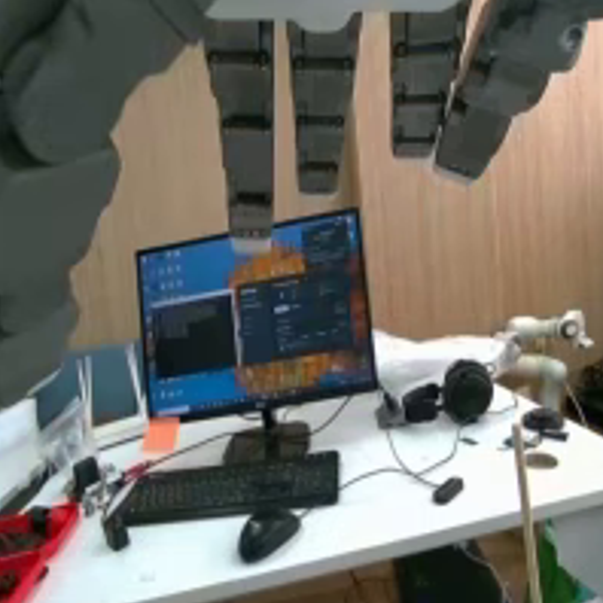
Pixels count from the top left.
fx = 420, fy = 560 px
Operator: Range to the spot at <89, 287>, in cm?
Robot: 251.2 cm
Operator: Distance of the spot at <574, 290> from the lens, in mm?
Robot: 2705 mm
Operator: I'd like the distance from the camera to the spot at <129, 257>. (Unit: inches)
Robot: 99.4 in
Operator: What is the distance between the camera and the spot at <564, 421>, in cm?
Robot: 85.8 cm
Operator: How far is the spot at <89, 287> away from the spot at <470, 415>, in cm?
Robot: 231.2 cm
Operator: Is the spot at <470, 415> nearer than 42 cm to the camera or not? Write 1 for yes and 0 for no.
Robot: 0
